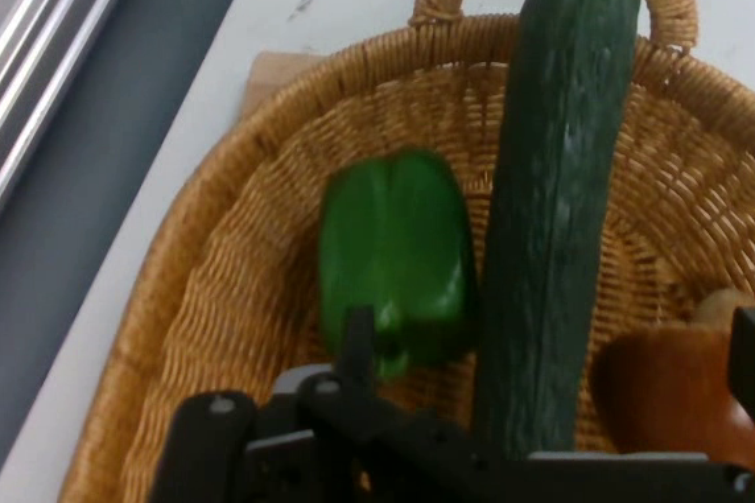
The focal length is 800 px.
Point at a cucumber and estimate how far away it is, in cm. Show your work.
Location: (560, 186)
Edge pixels: (498, 168), (607, 185)
Size in pixels = √((607 - 498)² + (185 - 168)²) = 110 px
True size ≈ 3.6 cm
Depth = focal length × true size / size in pixels = 800 × 3.6 / 110 = 26.2 cm
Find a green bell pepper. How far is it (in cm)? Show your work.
Location: (397, 252)
Edge pixels: (389, 154), (402, 374)
Size in pixels = √((402 - 389)² + (374 - 154)²) = 220 px
True size ≈ 8.5 cm
Depth = focal length × true size / size in pixels = 800 × 8.5 / 220 = 30.9 cm
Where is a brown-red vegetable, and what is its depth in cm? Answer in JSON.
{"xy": [672, 391], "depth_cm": 26.3}
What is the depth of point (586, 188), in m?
0.255
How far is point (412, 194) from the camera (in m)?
0.300
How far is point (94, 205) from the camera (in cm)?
45.9
